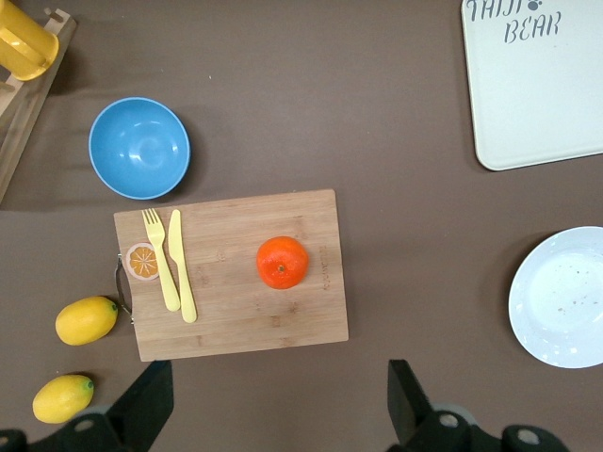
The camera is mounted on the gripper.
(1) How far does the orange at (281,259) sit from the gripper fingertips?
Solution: approx. 32.9 centimetres
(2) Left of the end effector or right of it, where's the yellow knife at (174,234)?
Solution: left
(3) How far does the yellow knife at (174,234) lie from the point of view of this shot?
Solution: approx. 53.9 centimetres
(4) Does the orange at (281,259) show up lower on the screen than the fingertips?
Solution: no
